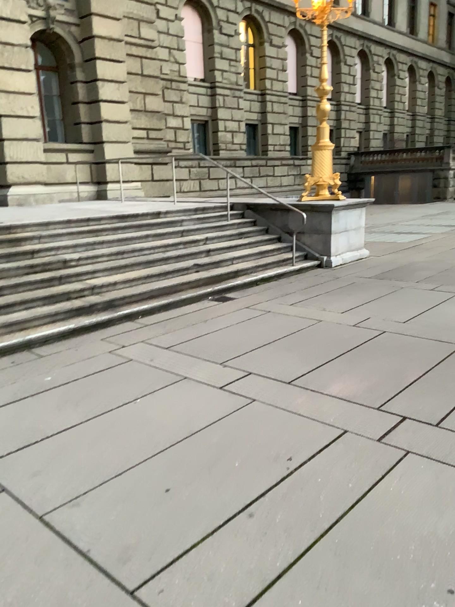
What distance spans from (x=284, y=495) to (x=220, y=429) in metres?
0.81

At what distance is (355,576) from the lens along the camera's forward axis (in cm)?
201

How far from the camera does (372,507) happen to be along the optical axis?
7.95 ft

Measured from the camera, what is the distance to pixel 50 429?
3.38m

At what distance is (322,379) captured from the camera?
13.2 feet

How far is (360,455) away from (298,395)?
0.90 meters

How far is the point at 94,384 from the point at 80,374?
0.28 metres

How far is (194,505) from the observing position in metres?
2.50

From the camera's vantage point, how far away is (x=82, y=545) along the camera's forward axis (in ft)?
7.41

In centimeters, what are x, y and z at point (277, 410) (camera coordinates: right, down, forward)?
(36, 79, 352)

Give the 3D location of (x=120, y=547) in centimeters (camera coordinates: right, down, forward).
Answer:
(-47, 111, 223)

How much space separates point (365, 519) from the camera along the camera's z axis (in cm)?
235

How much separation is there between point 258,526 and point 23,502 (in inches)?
48.0

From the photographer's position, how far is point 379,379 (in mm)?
3973

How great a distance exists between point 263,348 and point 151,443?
191cm

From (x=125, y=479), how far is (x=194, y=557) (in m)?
0.73

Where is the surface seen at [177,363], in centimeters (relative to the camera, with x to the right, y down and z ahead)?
(-44, 60, 455)

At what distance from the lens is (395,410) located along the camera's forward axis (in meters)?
3.44
